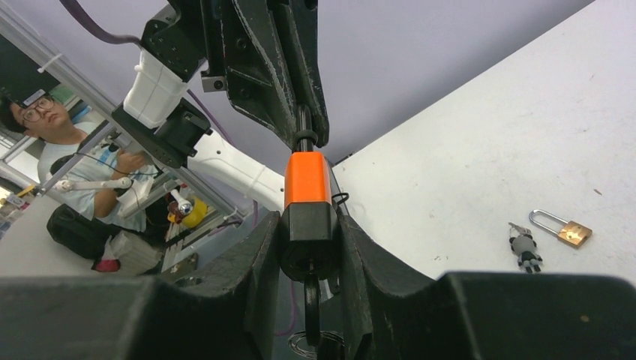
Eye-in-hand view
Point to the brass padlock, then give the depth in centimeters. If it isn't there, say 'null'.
column 561, row 229, 44.4 centimetres
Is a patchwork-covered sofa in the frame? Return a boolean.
false
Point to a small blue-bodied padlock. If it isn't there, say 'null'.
null
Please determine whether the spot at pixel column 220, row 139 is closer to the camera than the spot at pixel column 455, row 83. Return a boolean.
true
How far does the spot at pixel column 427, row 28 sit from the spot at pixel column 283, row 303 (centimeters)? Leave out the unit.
65.1
